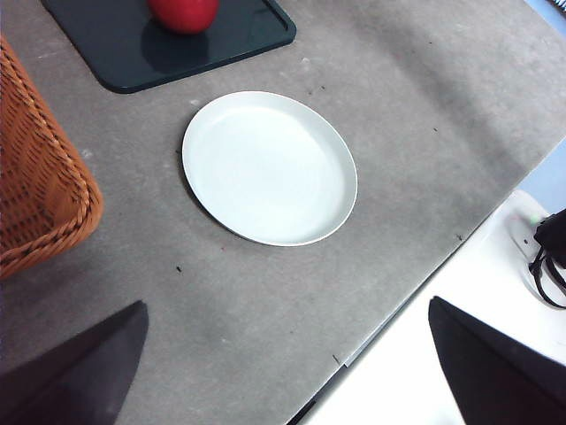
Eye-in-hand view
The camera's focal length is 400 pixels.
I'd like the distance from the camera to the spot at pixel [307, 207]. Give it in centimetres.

41.8 cm or so.

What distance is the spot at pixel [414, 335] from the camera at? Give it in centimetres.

Somewhere near 39.4 cm.

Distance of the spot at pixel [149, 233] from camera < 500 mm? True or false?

true

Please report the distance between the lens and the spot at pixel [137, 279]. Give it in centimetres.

I'd estimate 33.3 cm.

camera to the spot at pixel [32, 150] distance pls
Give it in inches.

About 12.2 in from the camera.

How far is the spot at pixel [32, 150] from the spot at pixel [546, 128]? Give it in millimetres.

Estimated: 702 mm.

